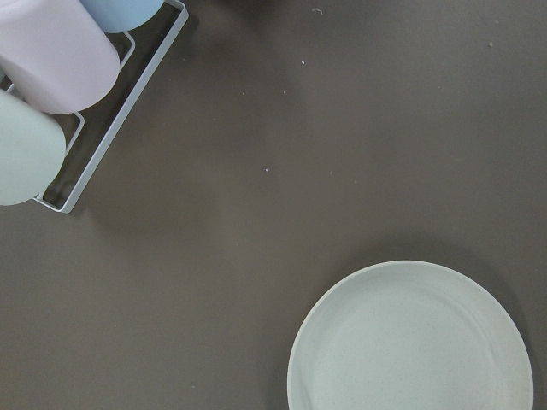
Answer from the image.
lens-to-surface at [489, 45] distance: 0.381 metres
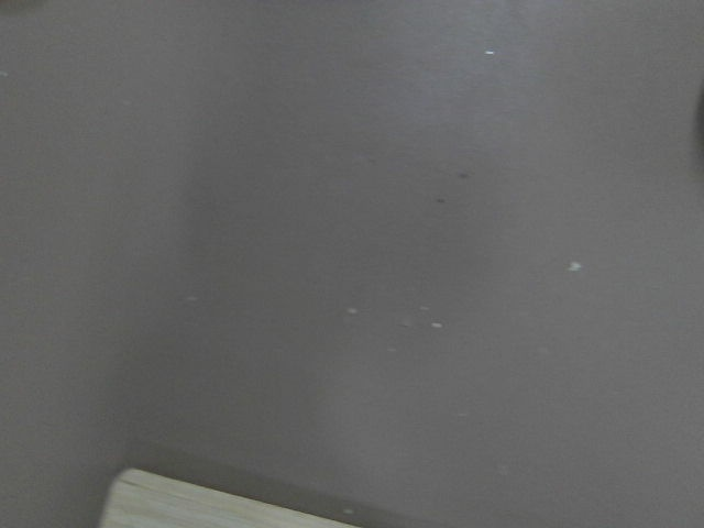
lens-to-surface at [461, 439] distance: 0.303 metres
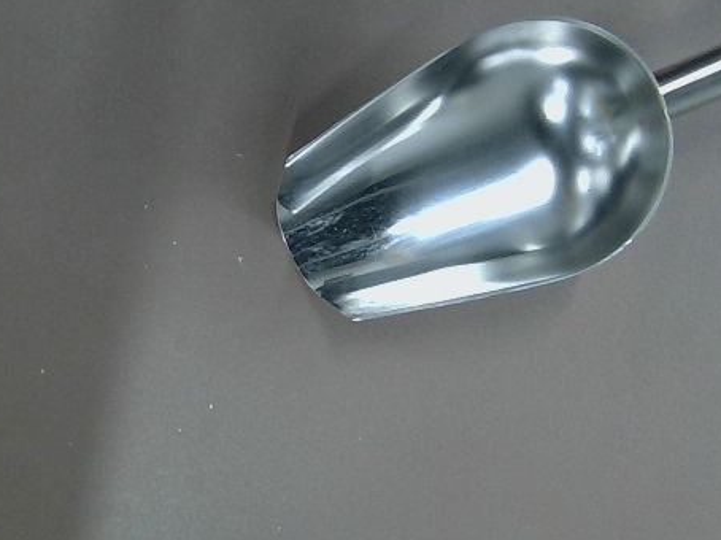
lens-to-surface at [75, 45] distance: 0.283 metres
